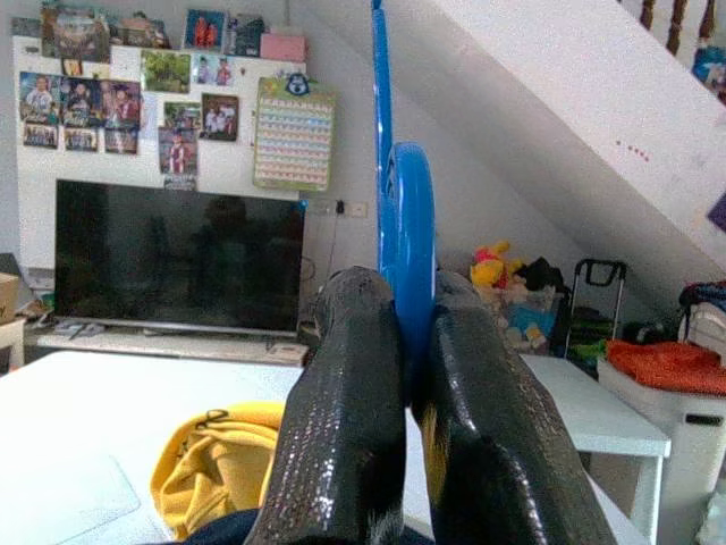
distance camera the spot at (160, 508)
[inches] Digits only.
11.7
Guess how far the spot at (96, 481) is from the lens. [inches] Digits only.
16.0
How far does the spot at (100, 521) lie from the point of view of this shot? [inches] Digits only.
14.2
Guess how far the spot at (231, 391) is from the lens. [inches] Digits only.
25.1
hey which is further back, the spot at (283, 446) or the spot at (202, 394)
spot at (202, 394)
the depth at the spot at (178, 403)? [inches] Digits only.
22.8
